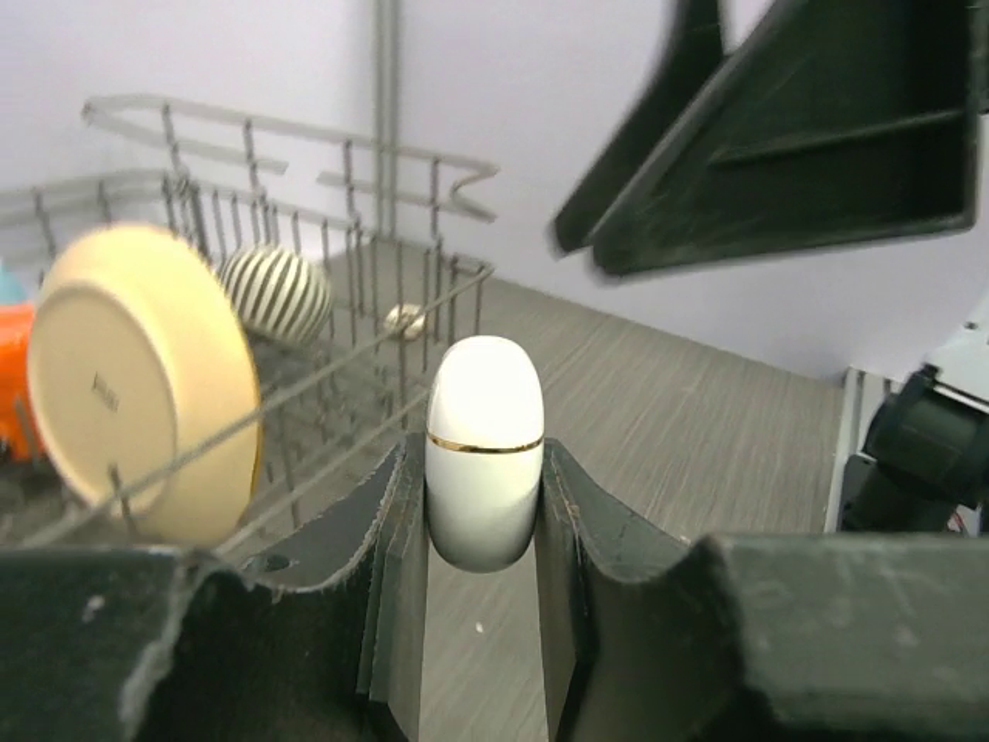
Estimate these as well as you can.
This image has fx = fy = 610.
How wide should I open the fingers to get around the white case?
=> Approx. 2.2 cm.
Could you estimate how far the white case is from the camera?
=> Approx. 11.1 cm.
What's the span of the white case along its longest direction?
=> Approx. 4.7 cm.
